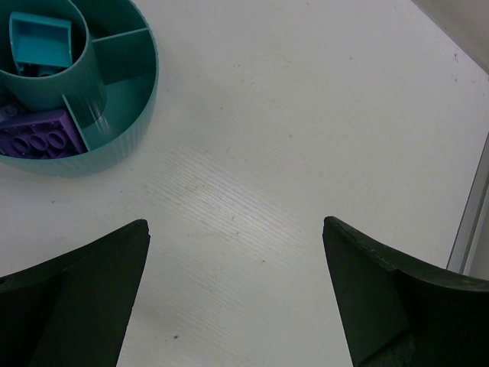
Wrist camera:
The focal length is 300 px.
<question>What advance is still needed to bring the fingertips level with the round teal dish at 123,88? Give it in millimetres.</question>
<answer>About 171 millimetres along the axis.</answer>
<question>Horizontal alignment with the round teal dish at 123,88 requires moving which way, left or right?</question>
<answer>That's left.</answer>
